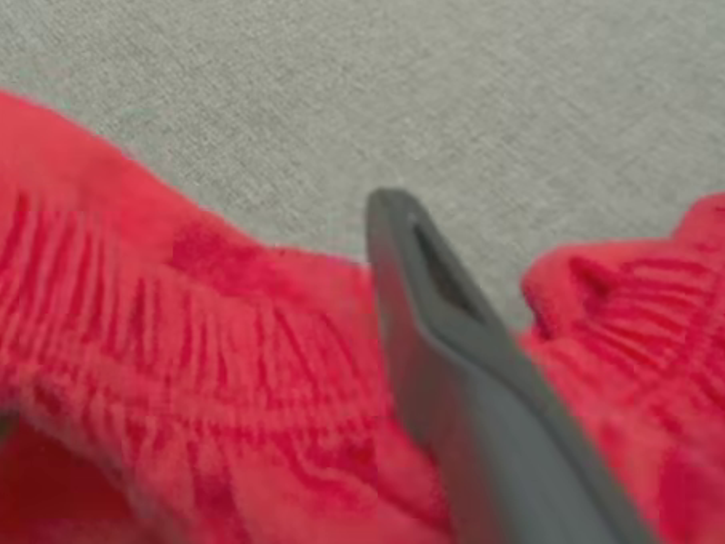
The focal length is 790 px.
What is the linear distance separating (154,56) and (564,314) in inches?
5.57

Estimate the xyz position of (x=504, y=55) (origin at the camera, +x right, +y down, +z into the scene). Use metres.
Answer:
(0.044, -0.067, 0.245)

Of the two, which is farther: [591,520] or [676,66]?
[676,66]

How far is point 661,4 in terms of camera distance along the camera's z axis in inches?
11.14

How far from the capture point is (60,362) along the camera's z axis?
3.52 inches

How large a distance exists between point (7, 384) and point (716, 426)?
3.96 inches

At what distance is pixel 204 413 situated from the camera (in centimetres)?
10.1

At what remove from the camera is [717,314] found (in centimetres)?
13.7

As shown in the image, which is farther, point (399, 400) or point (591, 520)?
point (399, 400)

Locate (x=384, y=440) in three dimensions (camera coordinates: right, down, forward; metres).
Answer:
(0.002, 0.021, 0.104)

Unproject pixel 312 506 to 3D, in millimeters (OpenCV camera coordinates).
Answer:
(-6, 28, 100)

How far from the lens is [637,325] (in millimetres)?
137

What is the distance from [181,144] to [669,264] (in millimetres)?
118

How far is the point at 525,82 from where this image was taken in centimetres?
23.8

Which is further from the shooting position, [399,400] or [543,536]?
[399,400]

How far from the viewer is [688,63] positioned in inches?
10.22

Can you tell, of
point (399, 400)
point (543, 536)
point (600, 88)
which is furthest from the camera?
point (600, 88)

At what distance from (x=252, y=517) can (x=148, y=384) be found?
0.066 ft

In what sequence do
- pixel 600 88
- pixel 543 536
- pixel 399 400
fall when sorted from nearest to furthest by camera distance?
1. pixel 543 536
2. pixel 399 400
3. pixel 600 88

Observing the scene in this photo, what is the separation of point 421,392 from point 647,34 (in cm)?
21.7

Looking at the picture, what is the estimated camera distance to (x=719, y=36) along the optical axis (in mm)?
275

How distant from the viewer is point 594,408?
0.127 meters

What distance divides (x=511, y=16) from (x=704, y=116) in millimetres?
65
